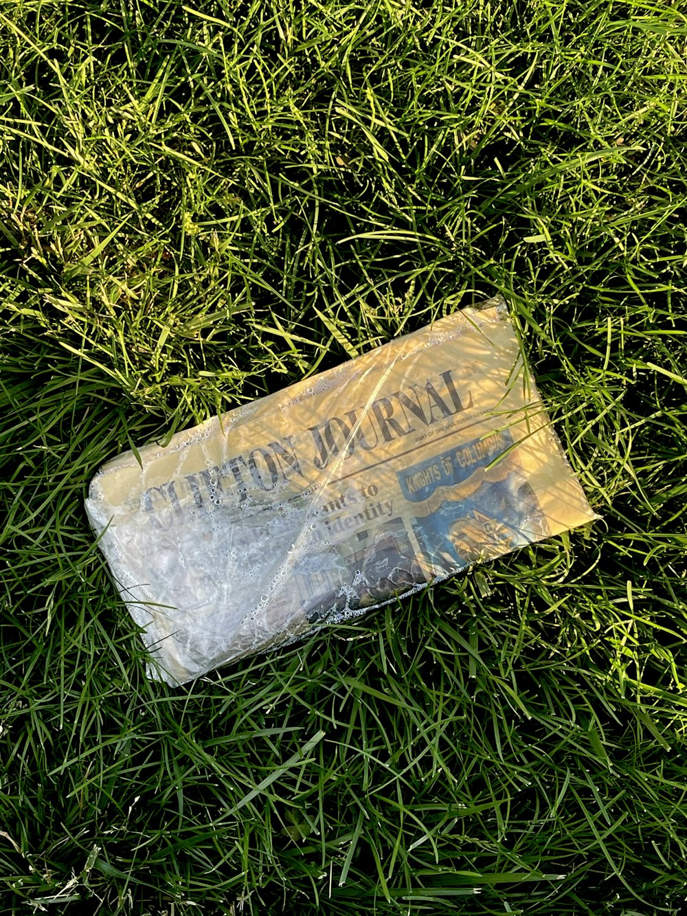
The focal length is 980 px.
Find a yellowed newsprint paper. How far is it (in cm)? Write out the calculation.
Location: (335, 495)
Edge pixels: (119, 586), (544, 410)
Span in the image = √((544 − 119)² + (586 − 410)²) = 460 px
Actual span ≈ 29.0 cm
Distance from the camera = focal length × actual span ÷ span in the image = 980 × 29.0 ÷ 460 = 61.8 cm
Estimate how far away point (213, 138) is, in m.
0.619
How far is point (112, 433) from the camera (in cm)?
62.3
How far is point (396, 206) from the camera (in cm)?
61.0
